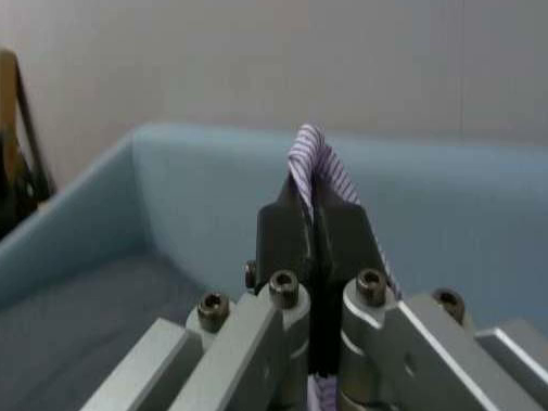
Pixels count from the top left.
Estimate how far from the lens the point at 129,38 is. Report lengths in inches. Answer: 54.3 inches
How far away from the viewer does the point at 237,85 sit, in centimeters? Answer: 98.7 centimeters
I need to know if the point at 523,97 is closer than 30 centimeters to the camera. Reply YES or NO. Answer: NO
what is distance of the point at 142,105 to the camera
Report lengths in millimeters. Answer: 1423 millimeters
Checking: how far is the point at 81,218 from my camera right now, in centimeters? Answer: 127.4 centimeters
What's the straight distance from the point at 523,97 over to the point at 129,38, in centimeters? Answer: 132.6 centimeters
